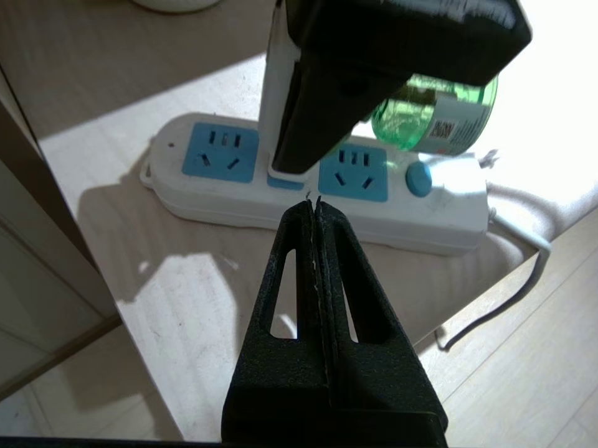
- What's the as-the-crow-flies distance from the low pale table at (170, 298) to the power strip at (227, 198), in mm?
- That's roughly 63 millimetres.
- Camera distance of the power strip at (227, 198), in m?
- I'd say 0.199 metres.
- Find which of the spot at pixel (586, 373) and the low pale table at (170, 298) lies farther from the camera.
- I'd go with the spot at pixel (586, 373).
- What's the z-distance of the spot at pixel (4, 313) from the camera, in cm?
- 63.7 centimetres or so.
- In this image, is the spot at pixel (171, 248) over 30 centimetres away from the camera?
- No
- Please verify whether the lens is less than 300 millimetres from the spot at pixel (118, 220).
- Yes
